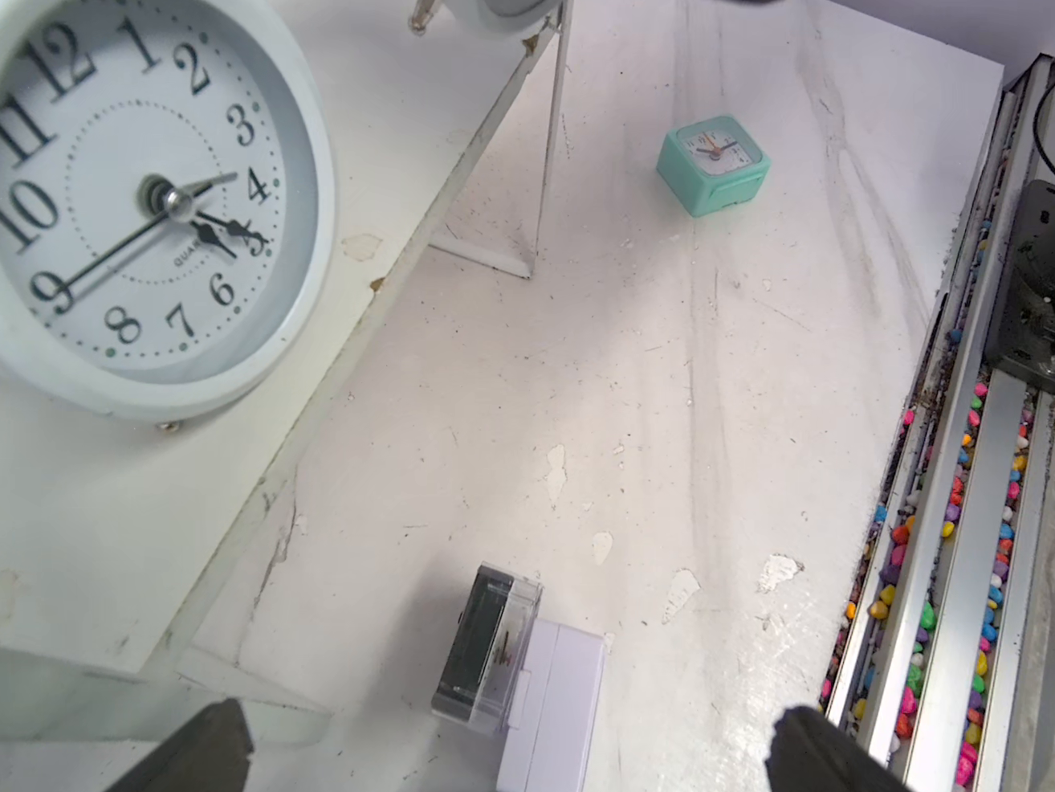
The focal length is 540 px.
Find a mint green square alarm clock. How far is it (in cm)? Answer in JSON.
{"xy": [714, 164], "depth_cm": 40.5}
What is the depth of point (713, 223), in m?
0.418
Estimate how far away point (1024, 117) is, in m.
0.500
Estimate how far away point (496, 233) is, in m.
0.400
